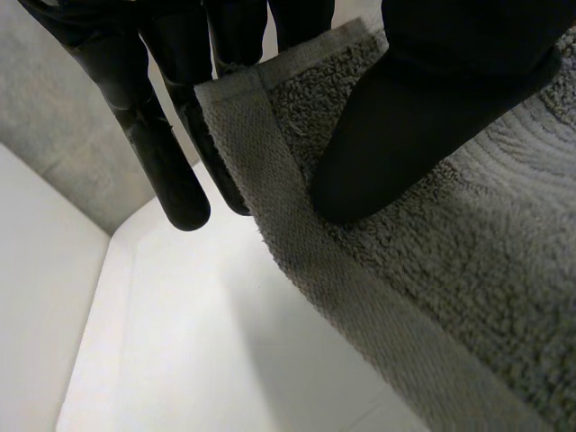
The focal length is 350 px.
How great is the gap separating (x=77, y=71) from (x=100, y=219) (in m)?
0.235

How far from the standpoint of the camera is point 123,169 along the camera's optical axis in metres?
0.589

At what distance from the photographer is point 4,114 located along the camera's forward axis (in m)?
0.508

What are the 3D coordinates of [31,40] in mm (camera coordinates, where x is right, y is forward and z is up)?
(-358, 488, 249)

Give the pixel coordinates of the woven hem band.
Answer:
[270,170]

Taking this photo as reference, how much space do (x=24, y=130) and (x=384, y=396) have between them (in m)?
0.611

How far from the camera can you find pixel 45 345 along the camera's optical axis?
12.89 inches

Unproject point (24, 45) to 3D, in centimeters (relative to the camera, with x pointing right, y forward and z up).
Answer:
(-36.7, 48.8, 24.2)

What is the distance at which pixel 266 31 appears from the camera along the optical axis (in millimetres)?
576

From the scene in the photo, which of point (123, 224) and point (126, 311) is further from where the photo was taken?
point (123, 224)

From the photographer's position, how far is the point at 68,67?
0.513 m

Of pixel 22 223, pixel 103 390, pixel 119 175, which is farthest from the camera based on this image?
pixel 119 175

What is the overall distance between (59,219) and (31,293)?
0.176 m

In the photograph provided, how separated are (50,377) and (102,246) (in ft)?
0.915

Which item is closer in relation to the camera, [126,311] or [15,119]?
[126,311]

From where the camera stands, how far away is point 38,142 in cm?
53.4

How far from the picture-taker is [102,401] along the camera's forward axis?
265mm

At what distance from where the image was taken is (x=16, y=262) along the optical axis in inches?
14.69
